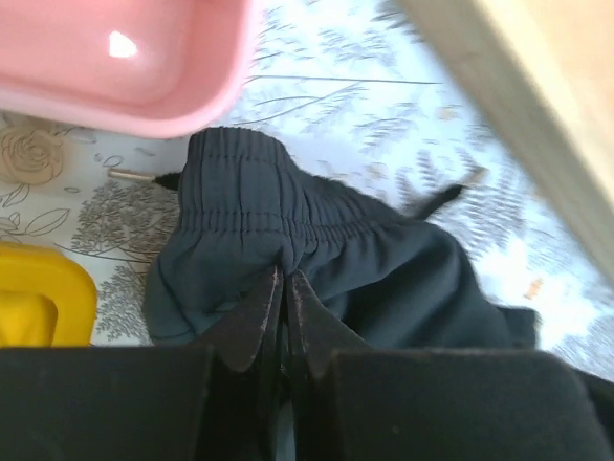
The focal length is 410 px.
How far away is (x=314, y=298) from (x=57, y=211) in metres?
0.140

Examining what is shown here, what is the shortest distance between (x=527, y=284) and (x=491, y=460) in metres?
0.344

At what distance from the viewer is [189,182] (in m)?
0.154

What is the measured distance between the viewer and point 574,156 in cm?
24.2

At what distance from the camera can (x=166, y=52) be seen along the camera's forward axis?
0.182 metres

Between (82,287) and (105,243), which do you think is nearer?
(82,287)

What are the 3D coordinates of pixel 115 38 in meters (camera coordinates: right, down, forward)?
(-0.083, -0.084, 0.173)

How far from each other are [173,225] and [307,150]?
8.2 cm

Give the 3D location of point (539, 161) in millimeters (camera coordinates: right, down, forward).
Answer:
(151, -45, 271)

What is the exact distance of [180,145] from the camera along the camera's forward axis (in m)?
0.198

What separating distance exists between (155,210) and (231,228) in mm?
66

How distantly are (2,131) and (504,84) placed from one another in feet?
0.808

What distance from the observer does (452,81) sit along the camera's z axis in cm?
25.2

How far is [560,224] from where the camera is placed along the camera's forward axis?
12.94 inches

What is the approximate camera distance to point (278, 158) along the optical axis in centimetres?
17.1

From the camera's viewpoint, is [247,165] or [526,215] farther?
[526,215]

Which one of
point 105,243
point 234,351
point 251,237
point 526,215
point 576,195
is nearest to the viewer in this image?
point 234,351

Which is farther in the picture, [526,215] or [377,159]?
[526,215]

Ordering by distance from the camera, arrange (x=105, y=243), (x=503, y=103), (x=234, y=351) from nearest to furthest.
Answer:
1. (x=234, y=351)
2. (x=105, y=243)
3. (x=503, y=103)

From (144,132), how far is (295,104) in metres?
0.118

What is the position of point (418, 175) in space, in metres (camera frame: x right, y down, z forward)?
(0.070, -0.035, 0.261)

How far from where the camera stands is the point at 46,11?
160 millimetres

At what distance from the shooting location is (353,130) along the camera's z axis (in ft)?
0.768
